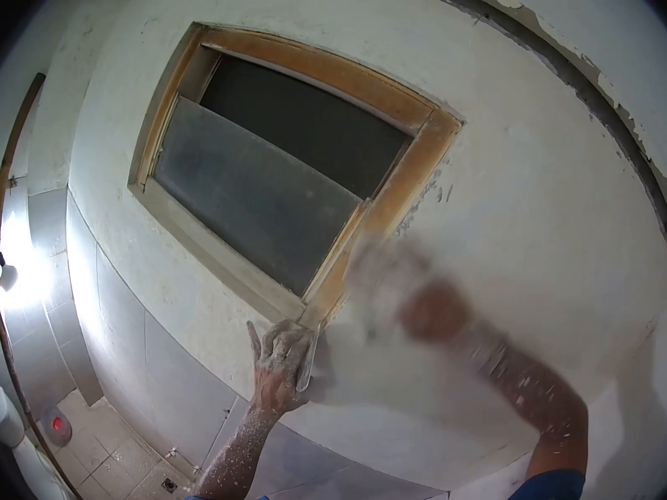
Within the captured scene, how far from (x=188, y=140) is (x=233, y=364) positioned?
0.411m

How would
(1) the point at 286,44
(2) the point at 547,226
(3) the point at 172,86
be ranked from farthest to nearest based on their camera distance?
1. (3) the point at 172,86
2. (1) the point at 286,44
3. (2) the point at 547,226

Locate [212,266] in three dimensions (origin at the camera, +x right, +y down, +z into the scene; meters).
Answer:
(-0.205, 0.027, 0.401)

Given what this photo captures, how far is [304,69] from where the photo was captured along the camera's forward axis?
0.910 ft

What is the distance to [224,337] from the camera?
40.9 centimetres

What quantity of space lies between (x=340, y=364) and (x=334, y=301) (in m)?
0.097

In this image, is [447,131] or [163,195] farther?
[163,195]

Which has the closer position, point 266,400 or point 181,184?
point 266,400

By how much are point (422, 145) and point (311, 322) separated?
0.948ft

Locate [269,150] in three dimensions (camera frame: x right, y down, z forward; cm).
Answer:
(-8.8, -13.6, 32.6)

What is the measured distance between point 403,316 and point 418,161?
175mm

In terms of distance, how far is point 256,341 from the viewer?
0.354 m

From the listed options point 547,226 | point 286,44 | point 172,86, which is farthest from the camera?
point 172,86

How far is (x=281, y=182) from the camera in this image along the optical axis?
33.4 cm

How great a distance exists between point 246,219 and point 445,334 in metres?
0.306

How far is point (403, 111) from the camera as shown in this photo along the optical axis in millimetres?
260

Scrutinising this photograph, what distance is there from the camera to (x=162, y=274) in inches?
16.42

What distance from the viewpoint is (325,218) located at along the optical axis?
1.083 ft

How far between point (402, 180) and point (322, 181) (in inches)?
3.95

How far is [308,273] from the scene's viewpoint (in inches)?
14.19

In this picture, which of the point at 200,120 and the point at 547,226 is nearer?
the point at 547,226

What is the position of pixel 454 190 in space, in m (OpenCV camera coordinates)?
(0.130, -0.066, 0.250)

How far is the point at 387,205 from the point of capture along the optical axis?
0.975ft
